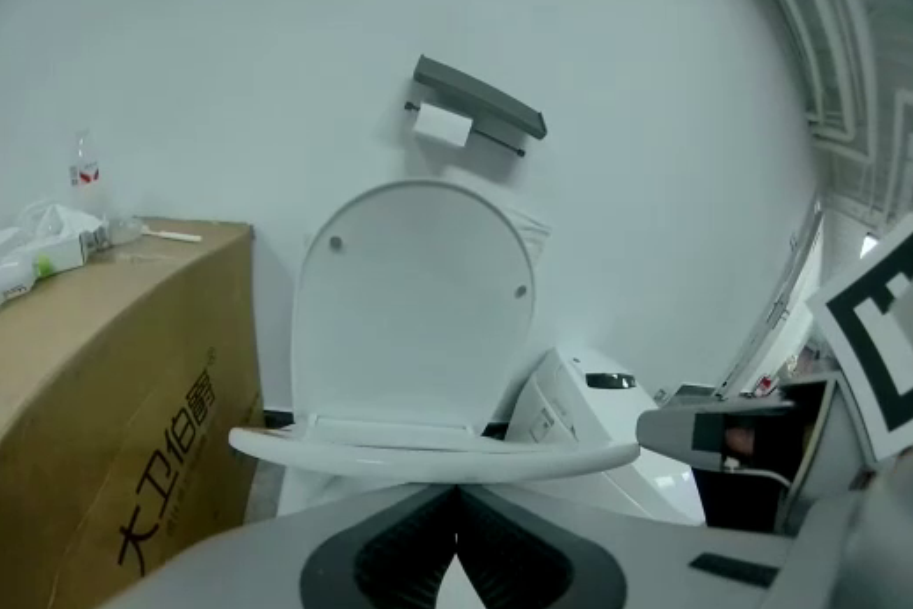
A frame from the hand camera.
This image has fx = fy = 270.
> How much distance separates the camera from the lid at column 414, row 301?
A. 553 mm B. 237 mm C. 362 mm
C
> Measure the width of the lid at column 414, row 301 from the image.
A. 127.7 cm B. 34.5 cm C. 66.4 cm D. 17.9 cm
B
